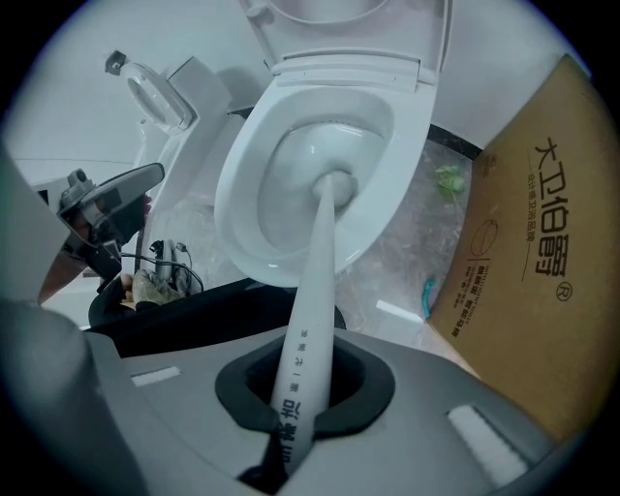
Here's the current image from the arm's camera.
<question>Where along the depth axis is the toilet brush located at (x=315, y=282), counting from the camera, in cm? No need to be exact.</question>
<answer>10 cm</answer>
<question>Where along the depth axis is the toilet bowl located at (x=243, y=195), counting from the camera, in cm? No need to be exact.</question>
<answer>28 cm</answer>
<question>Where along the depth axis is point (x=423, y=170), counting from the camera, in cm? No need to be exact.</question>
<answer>50 cm</answer>
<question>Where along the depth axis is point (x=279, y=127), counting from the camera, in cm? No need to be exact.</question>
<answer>28 cm</answer>
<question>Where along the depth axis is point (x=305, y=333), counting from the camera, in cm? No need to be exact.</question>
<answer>8 cm</answer>
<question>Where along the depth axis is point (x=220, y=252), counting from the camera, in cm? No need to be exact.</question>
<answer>84 cm</answer>
